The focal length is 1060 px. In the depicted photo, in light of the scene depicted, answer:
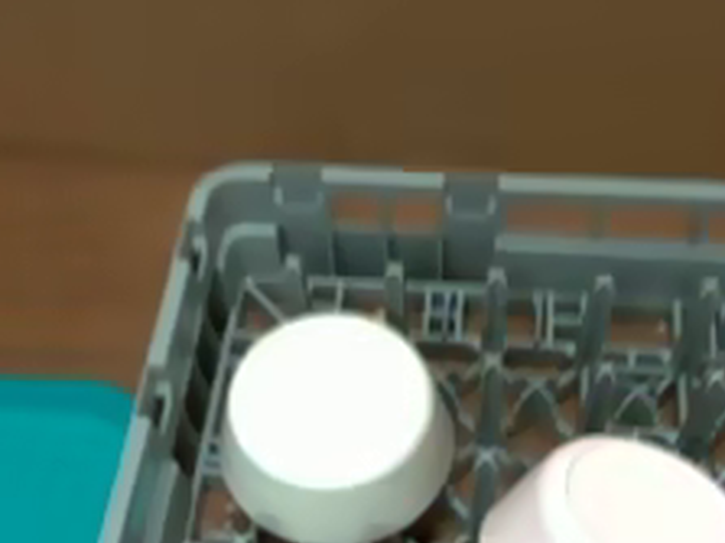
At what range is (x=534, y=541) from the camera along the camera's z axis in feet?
1.381

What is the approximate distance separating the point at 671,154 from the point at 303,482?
1.113ft

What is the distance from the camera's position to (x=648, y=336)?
0.623 meters

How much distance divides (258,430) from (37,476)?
0.171 m

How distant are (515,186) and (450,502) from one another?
171mm

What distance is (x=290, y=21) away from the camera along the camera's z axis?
63.8 centimetres

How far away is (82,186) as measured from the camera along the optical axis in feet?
2.426

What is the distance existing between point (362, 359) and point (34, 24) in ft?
1.070

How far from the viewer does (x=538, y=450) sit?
0.582 meters

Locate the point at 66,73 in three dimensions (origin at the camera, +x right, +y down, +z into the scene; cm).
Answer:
(-19.7, -13.1, 69.6)

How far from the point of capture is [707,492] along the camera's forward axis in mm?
452

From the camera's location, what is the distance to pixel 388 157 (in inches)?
28.11

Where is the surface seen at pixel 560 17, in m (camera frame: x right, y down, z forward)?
(0.110, -0.141, 0.611)

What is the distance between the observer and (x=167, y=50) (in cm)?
66.9

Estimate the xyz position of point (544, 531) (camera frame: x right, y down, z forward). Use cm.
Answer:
(7.2, 10.4, 42.0)

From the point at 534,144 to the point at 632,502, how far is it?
0.306 m

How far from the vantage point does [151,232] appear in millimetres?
709

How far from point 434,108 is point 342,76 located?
0.061m
